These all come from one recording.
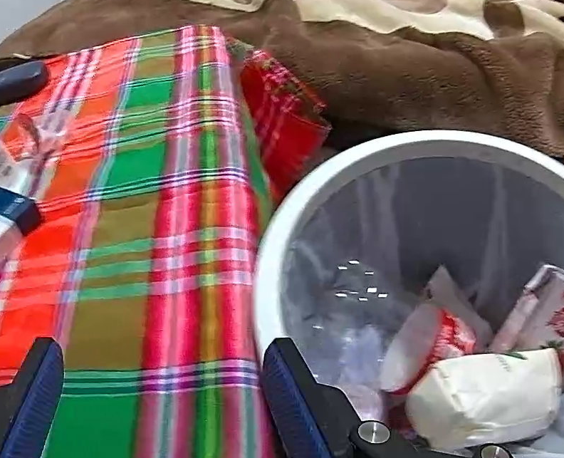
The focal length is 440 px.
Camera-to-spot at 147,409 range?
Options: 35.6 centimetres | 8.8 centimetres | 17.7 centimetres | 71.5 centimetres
17.7 centimetres
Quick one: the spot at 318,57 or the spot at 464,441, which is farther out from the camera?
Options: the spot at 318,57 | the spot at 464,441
the spot at 318,57
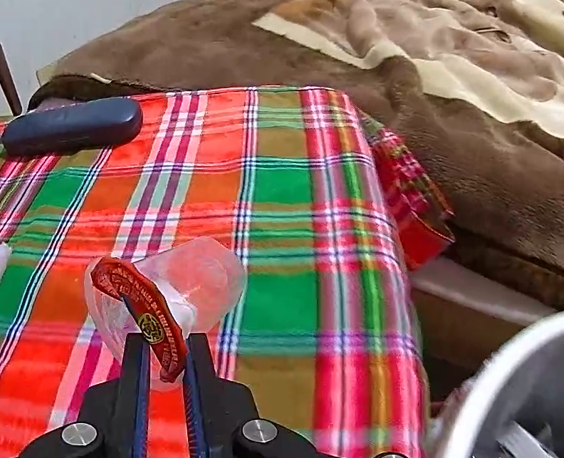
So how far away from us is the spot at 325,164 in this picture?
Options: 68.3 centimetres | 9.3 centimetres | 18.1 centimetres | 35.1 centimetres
35.1 centimetres
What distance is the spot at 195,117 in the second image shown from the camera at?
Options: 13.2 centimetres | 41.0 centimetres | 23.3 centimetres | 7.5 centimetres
41.0 centimetres
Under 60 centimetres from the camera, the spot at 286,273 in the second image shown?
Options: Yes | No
Yes
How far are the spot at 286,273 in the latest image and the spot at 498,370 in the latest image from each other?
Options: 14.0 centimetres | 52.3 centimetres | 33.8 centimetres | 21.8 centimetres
14.0 centimetres
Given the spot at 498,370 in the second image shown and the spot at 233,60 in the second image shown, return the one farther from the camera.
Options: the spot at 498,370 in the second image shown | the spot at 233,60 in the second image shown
the spot at 233,60 in the second image shown
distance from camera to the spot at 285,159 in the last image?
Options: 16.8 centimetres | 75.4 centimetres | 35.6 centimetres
35.6 centimetres
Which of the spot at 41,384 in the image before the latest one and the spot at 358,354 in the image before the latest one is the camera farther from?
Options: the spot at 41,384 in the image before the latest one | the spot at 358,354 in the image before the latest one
the spot at 358,354 in the image before the latest one
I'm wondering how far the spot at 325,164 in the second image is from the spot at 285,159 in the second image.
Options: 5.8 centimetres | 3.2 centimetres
3.2 centimetres
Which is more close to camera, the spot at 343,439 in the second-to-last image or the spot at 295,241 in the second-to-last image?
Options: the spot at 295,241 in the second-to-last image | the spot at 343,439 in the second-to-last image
the spot at 343,439 in the second-to-last image
